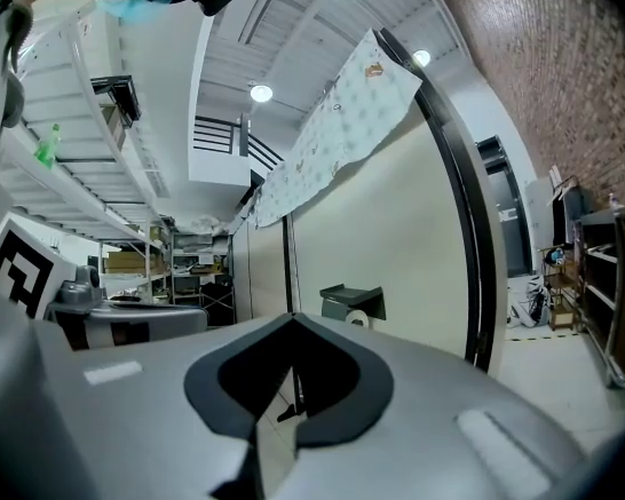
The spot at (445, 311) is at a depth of 0.302 meters.
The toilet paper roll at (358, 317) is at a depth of 0.458 meters.
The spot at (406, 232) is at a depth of 0.376 meters.
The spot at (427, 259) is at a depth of 0.336 meters.
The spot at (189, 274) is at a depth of 2.799 meters.
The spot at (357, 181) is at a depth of 0.502 meters.
